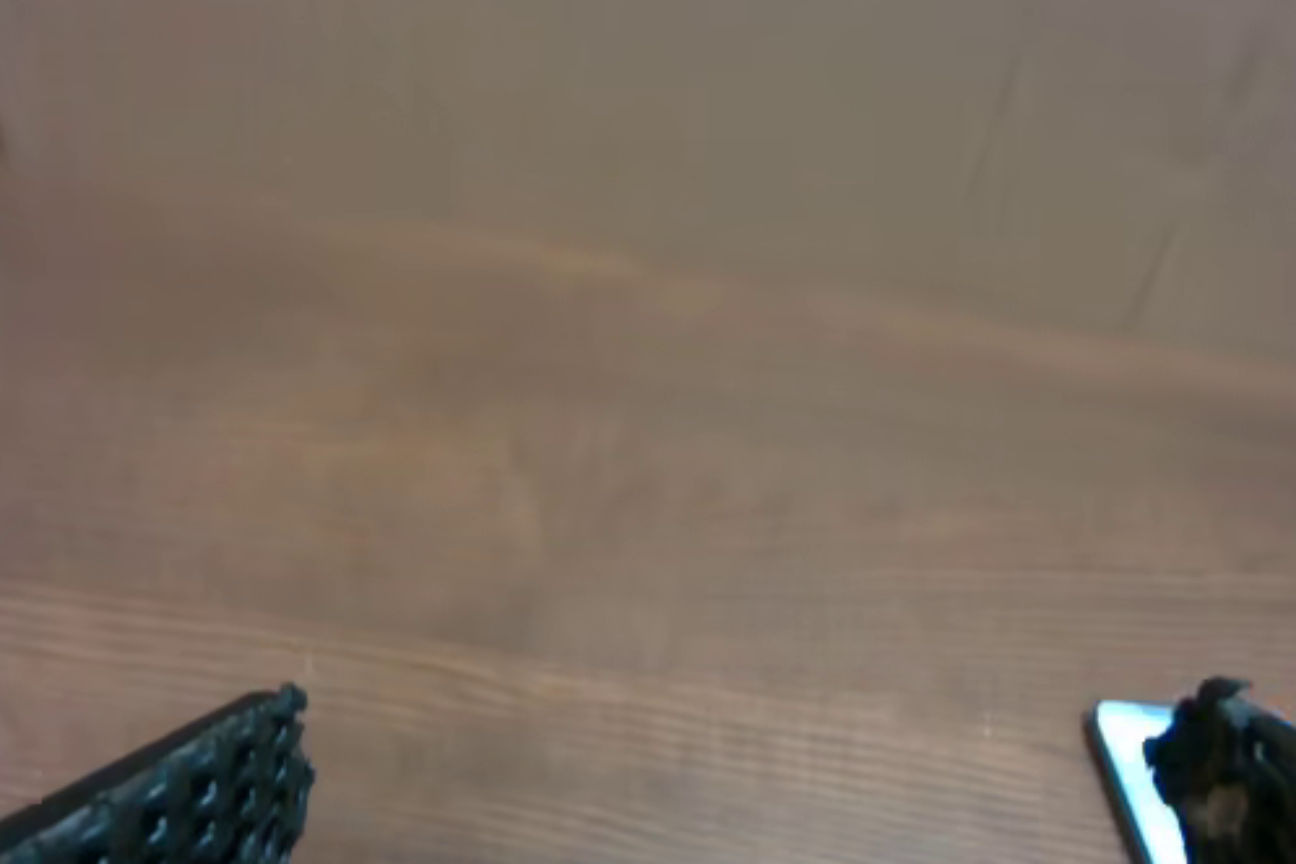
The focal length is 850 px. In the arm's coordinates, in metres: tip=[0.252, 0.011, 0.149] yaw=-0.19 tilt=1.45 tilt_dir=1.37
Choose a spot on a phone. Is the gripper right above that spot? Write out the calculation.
Phone: at (1130, 766)
Spot straight below the gripper: below the image
Offset right in the image ≈ 0.173 m
Offset up in the image ≈ 0.125 m
Image right, in the arm's axes = (cos(yaw), sin(yaw)) = (cos(-0.19), sin(-0.19)) = (0.982, -0.189)
Image up, in the arm's axes = (-sin(yaw), cos(yaw)) = (0.189, 0.982)
Move = offset right × image right + offset up × image up = 0.173 × (0.982, -0.189) + 0.125 × (0.189, 0.982) = (0.194, 0.090) m
Goal = tip + move = (0.252, 0.011) + (0.194, 0.090) = (0.446, 0.101) m
Length of the move = √(0.194² + 0.090²) = 0.214 m
Lined up (within 0.02 m)? 0.214 ≥ 0.02, so no
